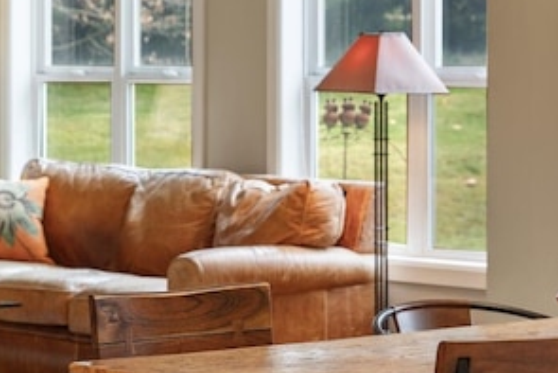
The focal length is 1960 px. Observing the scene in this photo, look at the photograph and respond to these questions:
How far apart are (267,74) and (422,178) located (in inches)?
35.8

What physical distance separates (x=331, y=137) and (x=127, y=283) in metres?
1.16

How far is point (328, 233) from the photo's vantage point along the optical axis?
7723mm

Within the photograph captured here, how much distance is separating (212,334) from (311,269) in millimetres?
3502

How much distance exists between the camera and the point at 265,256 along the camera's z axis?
294 inches

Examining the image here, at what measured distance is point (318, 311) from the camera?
7571 millimetres

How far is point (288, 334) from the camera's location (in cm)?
750

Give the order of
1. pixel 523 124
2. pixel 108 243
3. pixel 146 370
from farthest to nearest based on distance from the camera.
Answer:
pixel 108 243 → pixel 523 124 → pixel 146 370

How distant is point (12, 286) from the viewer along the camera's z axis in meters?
7.93

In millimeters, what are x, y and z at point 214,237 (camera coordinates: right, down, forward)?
(-266, 211, 8081)

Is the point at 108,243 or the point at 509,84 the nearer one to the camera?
the point at 509,84

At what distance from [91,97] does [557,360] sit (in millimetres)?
6663

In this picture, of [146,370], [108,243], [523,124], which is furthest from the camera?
[108,243]

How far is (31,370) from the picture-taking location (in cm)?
797

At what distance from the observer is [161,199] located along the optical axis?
8261mm

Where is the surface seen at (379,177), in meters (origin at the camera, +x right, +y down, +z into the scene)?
(0.39, -0.04, 7.62)

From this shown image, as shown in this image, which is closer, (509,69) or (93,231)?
(509,69)

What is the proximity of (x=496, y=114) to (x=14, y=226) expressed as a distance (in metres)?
2.90

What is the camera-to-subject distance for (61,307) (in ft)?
25.4

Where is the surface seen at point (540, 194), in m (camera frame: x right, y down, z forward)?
(0.83, 0.02, 6.25)

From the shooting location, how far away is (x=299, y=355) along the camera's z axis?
12.1 ft

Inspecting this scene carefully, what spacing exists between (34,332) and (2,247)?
0.74 metres
